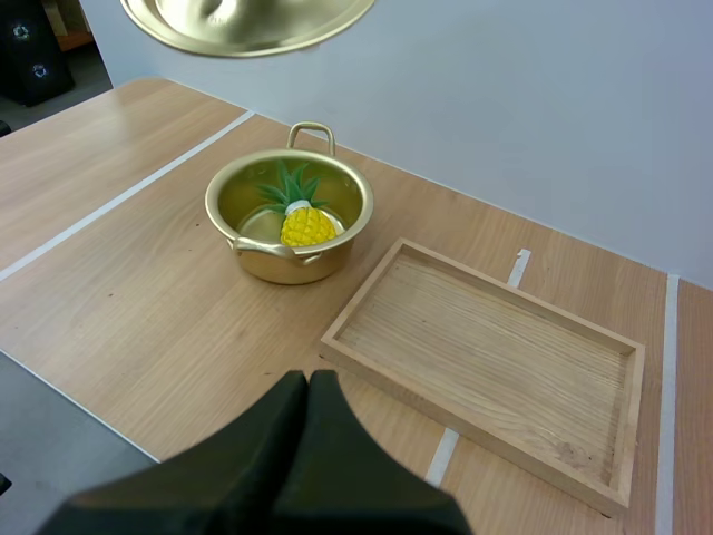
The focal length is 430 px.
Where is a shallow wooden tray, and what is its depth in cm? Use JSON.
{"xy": [526, 378], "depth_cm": 38.4}
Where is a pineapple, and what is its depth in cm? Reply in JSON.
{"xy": [308, 225], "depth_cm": 42.6}
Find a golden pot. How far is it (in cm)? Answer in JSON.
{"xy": [238, 214], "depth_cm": 47.7}
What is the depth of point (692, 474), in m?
0.347
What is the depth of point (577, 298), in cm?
46.5
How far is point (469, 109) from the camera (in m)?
0.496
